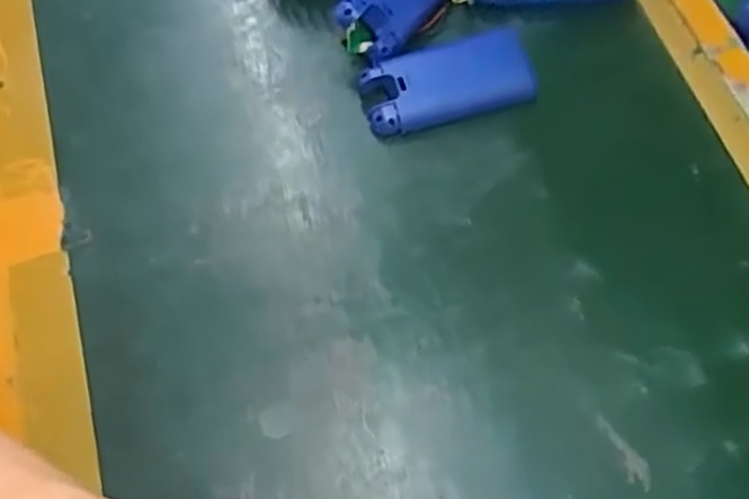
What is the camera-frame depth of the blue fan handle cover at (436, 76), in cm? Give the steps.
Edges: (366, 109), (531, 64)
True size parallel to the image plane ≈ 9.3 cm
Apparent size = √((531 - 366)² + (109 - 64)²) = 171 px
Focal length ≈ 760 px
Depth = focal length × true size / apparent size = 760 × 9.3 / 171 = 41.3 cm
